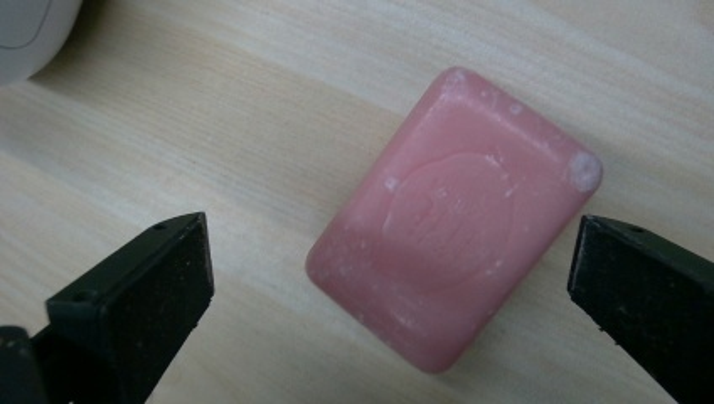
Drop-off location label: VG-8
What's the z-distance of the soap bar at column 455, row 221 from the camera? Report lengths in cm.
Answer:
9.8
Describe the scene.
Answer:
A pink, rounded rectangular bar that looks like soap lies on a light wood-grain surface, with some whitish marks on it. Black gripper jaws are on either side at the lower edges of the view. Part of a smooth, pale object shows in the top left corner.
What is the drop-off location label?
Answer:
VG-8
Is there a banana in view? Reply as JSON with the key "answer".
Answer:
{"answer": "no"}
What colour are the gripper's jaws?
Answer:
Black
